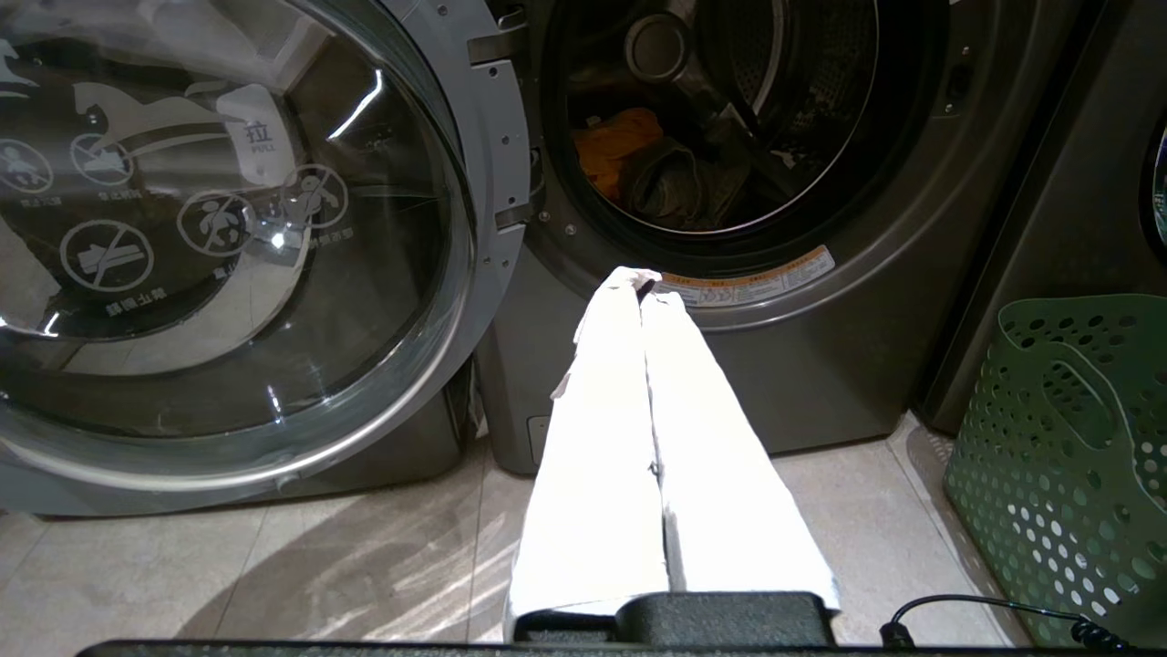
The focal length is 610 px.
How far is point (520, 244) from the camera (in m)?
0.614
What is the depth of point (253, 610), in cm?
80.3
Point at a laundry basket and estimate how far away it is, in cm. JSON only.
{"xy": [1055, 477], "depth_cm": 68.7}
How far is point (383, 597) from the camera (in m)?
0.809
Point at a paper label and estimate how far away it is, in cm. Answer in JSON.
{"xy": [707, 293], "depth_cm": 77.2}
